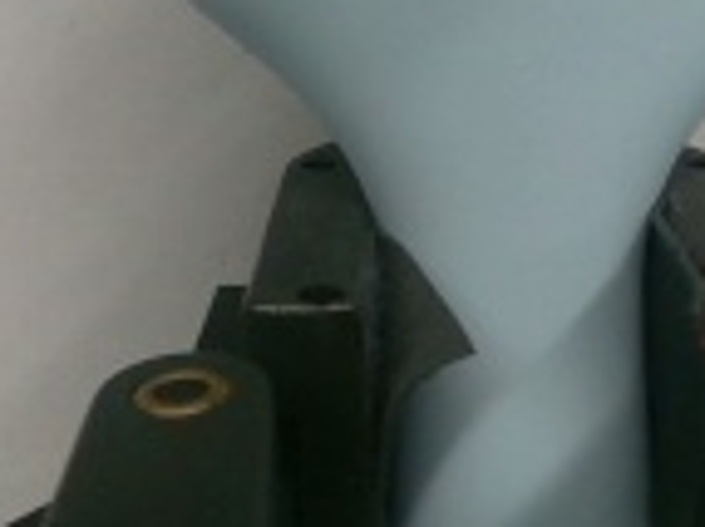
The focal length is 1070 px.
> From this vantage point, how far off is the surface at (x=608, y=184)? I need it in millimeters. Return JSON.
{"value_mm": 87}
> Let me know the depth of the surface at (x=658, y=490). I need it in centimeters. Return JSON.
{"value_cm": 9.2}
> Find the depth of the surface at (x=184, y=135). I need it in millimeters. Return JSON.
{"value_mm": 141}
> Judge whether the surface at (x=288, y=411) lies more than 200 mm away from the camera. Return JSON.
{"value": false}
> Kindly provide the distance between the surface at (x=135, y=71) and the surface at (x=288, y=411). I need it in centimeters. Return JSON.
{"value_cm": 7.4}
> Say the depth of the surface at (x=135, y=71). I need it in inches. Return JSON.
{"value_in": 5.6}
